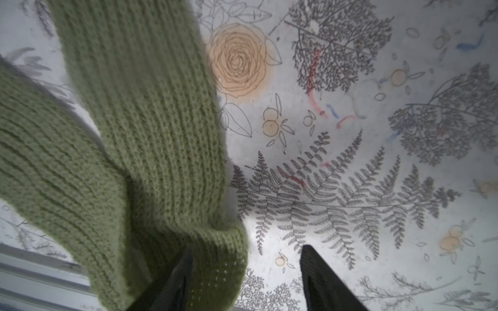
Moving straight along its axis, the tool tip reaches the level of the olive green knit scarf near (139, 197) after 3.4 centimeters.
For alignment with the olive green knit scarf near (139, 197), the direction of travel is left.
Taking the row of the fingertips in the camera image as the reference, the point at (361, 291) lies below it.
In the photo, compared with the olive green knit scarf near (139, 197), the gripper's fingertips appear lower.
